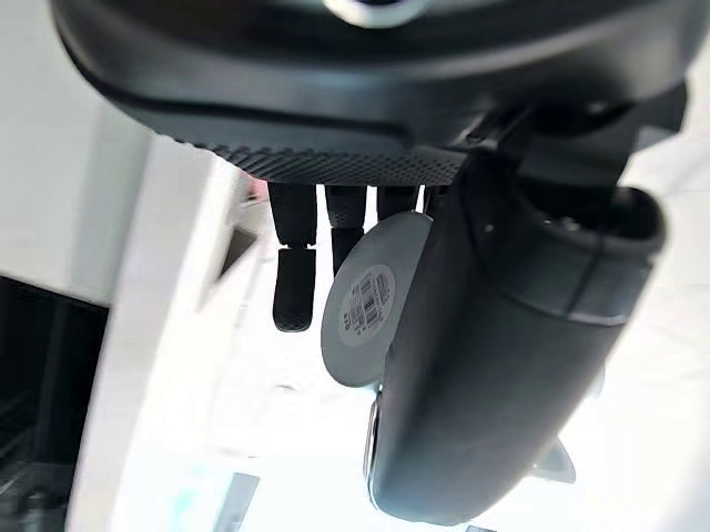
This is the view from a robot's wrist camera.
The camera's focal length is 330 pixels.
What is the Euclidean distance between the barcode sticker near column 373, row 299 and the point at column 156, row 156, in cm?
Close to 20.5 centimetres.

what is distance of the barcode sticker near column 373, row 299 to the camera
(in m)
I'd estimate 0.119 metres.

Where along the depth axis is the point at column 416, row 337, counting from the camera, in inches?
2.5 inches or so.

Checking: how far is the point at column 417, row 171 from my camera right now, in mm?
Looks like 92 millimetres.

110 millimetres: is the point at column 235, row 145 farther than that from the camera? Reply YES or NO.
NO.

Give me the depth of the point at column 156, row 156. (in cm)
It's about 22.7 centimetres away.

